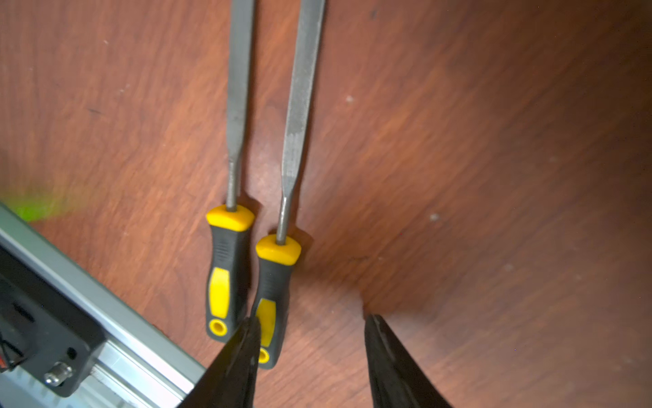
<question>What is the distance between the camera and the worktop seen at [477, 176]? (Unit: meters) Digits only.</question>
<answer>0.075</answer>
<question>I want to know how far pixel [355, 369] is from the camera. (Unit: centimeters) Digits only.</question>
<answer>10.8</answer>
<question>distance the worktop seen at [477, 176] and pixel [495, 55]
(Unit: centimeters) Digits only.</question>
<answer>3.3</answer>
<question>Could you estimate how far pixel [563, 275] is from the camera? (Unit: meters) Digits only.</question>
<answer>0.080</answer>
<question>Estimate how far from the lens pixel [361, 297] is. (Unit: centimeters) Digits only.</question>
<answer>9.6</answer>
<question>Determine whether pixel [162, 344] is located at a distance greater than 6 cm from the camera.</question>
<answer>Yes</answer>
